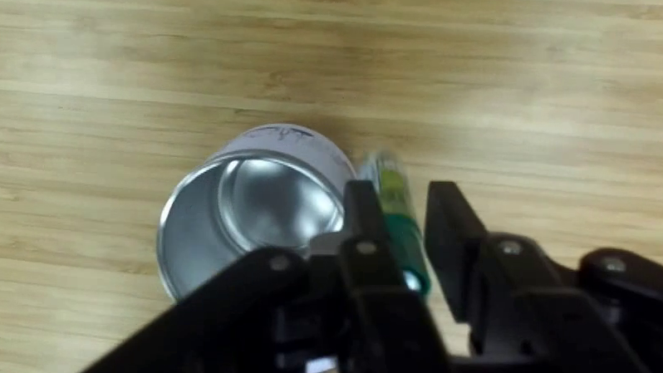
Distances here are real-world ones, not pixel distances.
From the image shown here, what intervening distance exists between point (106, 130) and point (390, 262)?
26.5 centimetres

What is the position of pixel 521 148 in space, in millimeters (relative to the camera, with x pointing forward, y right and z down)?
(328, 100, -21)

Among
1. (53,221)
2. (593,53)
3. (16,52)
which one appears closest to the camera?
(593,53)

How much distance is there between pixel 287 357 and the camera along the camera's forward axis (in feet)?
0.41

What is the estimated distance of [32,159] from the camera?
35.1 cm

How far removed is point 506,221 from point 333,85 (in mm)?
119

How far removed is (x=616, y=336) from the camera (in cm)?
9.8

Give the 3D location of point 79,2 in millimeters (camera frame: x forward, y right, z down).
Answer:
(327, -140, -102)

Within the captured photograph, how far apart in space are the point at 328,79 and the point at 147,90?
0.10 meters

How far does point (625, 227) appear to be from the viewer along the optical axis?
13.13 inches

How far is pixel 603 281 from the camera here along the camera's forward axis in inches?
4.81

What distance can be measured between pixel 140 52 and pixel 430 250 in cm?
22.5

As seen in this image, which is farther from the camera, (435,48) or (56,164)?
(56,164)

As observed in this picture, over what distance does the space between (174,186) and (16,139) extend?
9.9 centimetres

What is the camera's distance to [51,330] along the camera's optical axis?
37.6cm

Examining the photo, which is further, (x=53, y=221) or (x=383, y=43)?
(x=53, y=221)

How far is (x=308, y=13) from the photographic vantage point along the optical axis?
31.9 centimetres

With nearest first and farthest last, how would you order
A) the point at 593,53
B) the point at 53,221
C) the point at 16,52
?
the point at 593,53, the point at 16,52, the point at 53,221

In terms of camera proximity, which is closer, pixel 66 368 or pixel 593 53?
pixel 593 53

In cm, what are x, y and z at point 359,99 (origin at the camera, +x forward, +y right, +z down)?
(32.8, 1.5, -4.7)

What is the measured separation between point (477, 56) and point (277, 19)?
107 millimetres

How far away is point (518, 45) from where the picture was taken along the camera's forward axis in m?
0.32

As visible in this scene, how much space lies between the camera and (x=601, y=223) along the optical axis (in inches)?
13.15
